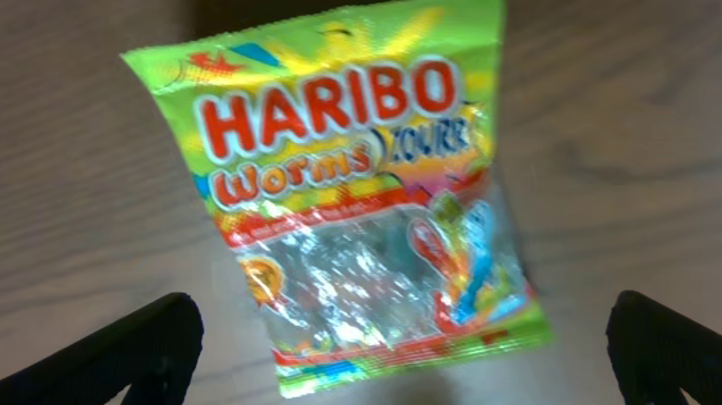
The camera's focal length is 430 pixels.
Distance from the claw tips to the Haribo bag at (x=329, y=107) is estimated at 10 cm.
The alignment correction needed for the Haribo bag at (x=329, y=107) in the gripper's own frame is 3 cm left and 2 cm up.
